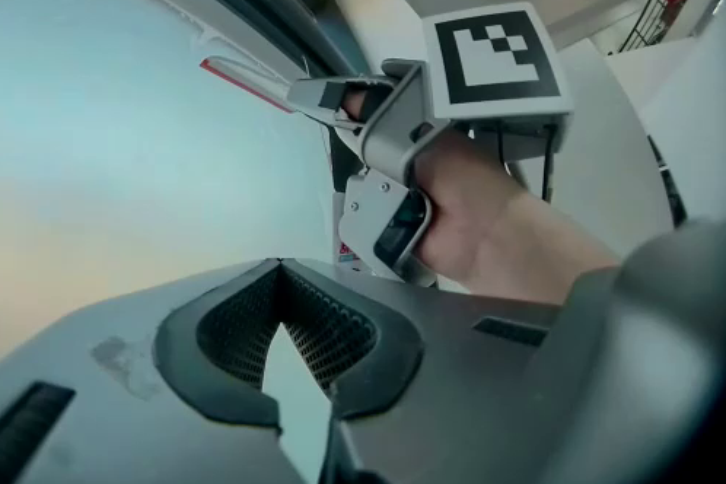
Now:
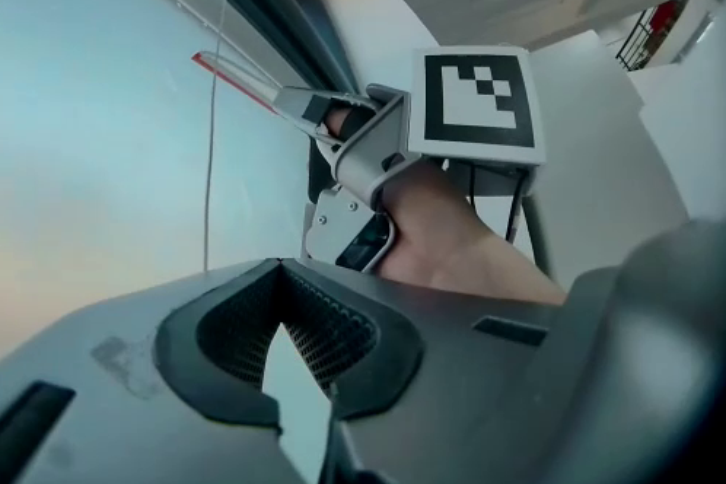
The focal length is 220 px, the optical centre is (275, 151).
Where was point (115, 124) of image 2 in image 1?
[254, 166]
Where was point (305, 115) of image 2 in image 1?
moved
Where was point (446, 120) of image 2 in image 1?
moved
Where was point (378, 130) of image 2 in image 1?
moved
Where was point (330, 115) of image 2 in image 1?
moved
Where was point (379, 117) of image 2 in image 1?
moved
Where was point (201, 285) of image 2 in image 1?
on the gripper
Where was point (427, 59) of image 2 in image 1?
moved
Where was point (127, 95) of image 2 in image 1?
[254, 145]
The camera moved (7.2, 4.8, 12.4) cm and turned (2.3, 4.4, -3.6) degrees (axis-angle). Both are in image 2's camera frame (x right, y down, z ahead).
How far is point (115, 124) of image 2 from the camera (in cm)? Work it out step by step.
Match in image 1: (254, 166)
Lens distortion: too large to triangulate
Estimated depth ≈ 14.5 cm
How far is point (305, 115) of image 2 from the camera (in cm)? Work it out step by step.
Match in image 1: it moved, so can't triangulate
Estimated depth ≈ 15.7 cm
